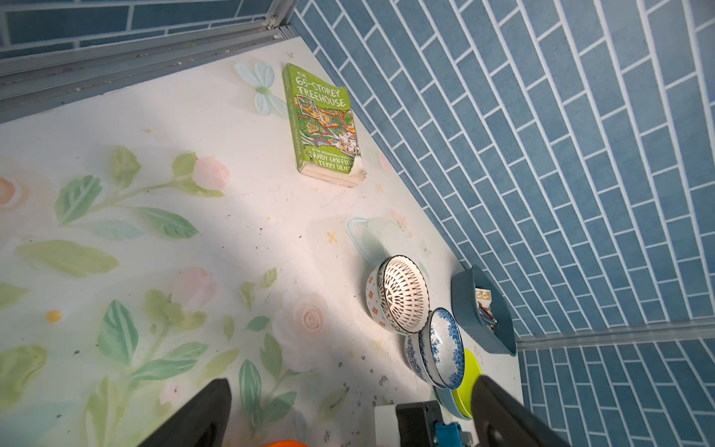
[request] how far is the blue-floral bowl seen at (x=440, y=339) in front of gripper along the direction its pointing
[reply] 28.1 cm
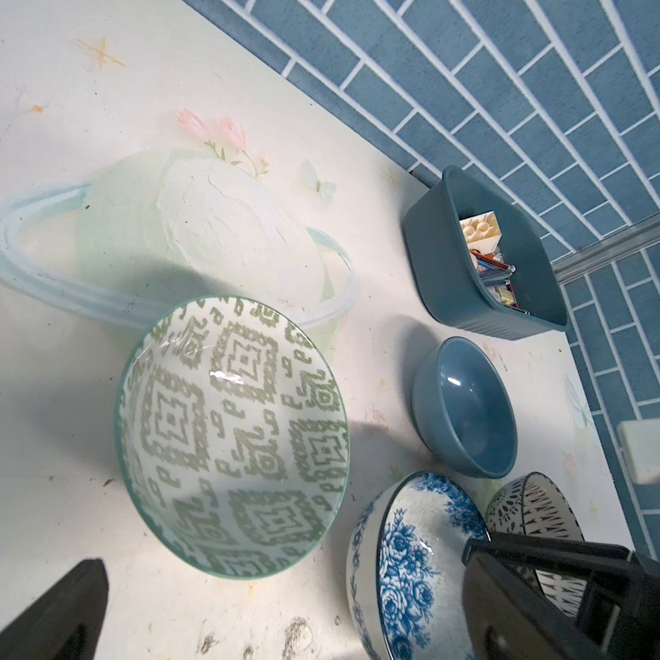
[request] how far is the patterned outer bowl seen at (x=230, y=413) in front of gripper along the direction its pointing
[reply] 10.0 cm
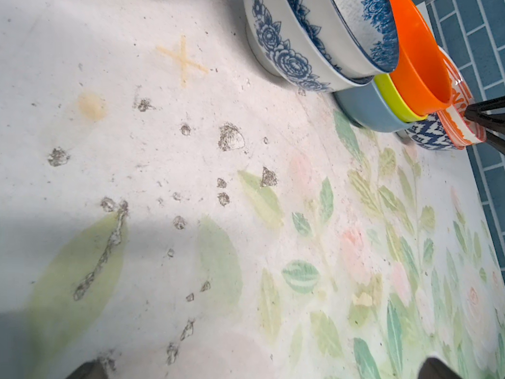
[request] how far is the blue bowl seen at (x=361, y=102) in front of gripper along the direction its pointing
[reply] 21.6 cm
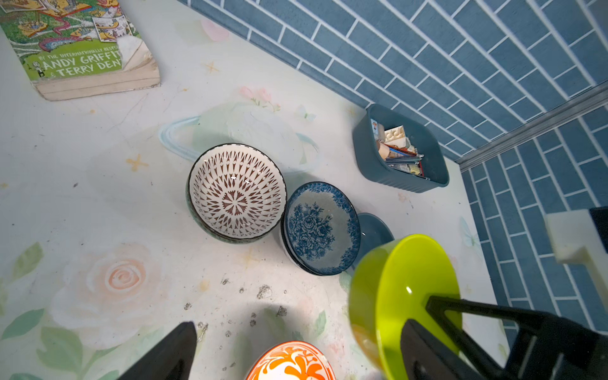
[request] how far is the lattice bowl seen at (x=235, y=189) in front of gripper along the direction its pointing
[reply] 21.0 cm
